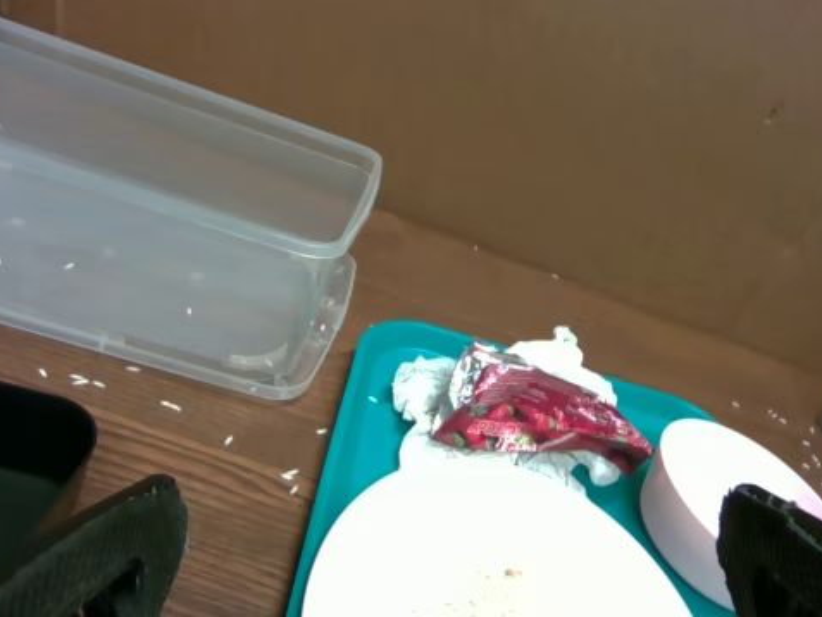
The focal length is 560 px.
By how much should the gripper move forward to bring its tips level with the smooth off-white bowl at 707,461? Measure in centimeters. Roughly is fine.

Around 19 centimeters forward.

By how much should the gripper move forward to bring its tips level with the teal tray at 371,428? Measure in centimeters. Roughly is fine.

Around 20 centimeters forward.

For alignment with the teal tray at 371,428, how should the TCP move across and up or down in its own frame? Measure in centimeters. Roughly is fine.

In the tool frame, pointing the fingers straight at the teal tray at 371,428 calls for a shift of 5 centimeters left and 14 centimeters down.

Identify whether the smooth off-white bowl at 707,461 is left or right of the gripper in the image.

For the smooth off-white bowl at 707,461, it's right.

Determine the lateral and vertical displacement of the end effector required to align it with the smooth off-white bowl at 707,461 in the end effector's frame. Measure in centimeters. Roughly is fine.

Move the gripper 15 centimeters right and 16 centimeters down.

